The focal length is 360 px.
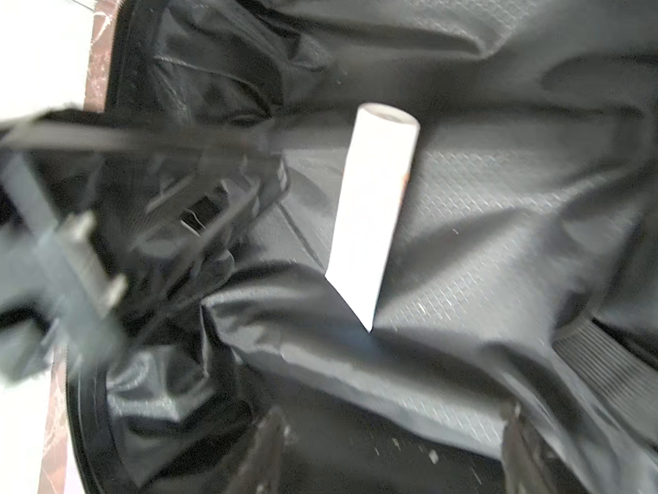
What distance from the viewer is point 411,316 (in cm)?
21.9

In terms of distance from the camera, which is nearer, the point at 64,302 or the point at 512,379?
the point at 64,302

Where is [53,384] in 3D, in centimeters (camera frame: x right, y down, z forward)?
(-36.9, 17.4, 57.2)

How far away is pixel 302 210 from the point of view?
0.905 ft

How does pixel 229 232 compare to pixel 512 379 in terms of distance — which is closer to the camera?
pixel 229 232

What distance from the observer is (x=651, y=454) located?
0.119m

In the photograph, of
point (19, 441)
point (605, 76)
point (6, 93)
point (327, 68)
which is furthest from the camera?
point (19, 441)

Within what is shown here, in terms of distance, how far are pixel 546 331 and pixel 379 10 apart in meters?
0.197

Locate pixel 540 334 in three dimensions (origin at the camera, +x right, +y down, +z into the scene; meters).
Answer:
(0.106, 0.041, 0.169)

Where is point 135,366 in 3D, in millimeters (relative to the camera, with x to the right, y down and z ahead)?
(-131, 77, 281)

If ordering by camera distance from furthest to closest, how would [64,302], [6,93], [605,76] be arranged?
[6,93] → [605,76] → [64,302]

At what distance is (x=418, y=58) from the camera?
0.221 meters

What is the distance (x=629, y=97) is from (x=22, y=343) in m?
0.230

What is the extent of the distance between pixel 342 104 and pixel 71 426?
0.266m

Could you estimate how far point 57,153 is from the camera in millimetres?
104

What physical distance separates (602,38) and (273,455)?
8.08 inches

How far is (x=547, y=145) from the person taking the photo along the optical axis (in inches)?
6.12

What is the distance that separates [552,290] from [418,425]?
10.7 centimetres

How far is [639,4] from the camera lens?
13.2 cm

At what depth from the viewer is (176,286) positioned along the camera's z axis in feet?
0.444

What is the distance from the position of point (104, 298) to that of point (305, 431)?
192 mm

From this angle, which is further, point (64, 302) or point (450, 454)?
point (450, 454)

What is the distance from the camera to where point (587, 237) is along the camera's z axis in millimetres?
150
